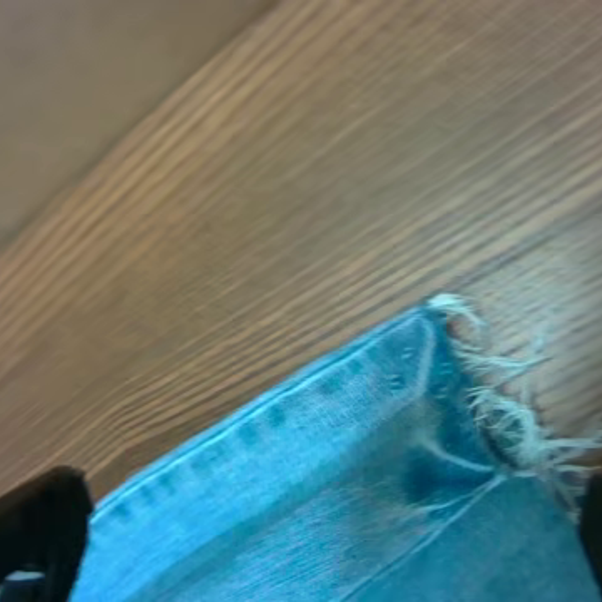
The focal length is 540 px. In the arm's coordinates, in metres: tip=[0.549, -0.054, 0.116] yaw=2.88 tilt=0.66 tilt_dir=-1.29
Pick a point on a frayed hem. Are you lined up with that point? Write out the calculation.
Frayed hem: pixel (499, 410)
Spot straight below the gripper: (455, 427)
Gap right in the picture ≈ 0.016 m
Gap up in the picture ≈ 0.006 m
Picture right, in the arm's axes = (cos(yaw), sin(yaw)) = (cos(2.88), sin(2.88)) = (-0.966, 0.259)
Picture up, in the arm's axes = (-sin(yaw), cos(yaw)) = (-0.259, -0.966)
Move = gap right × picture right + gap up × picture up = 0.016 × (-0.966, 0.259) + 0.006 × (-0.259, -0.966) = (-0.017, -0.002) m
Goal = tip + move = (0.549, -0.054) + (-0.017, -0.002) = (0.532, -0.056) m
Distance to move = √((-0.017)² + (-0.002)²) = 0.017 m
Lined up (within 0.02 m)? 0.017 < 0.02, so yes
